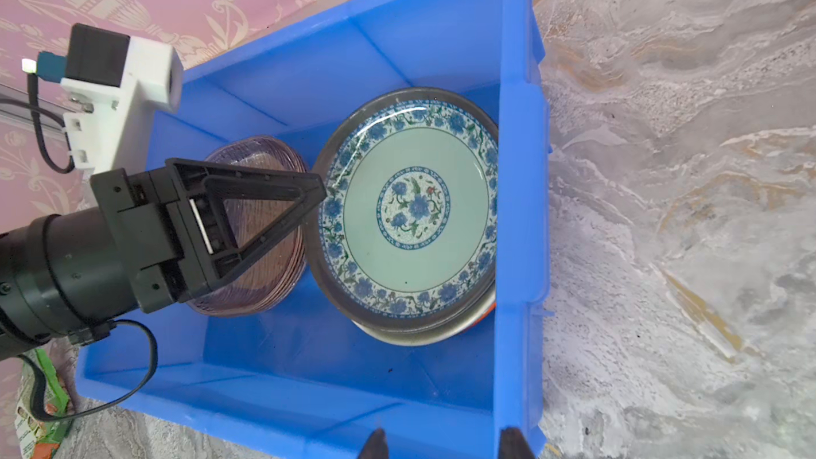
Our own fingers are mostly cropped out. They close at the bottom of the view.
Input: Determine if the end effector, advanced 90 mm along its pointing direction, would still be short of the blue-patterned plate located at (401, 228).
1. Yes
2. No
Output: 1.
Input: aligned with the blue-patterned plate within 20 mm?
1. Yes
2. No
Output: 2.
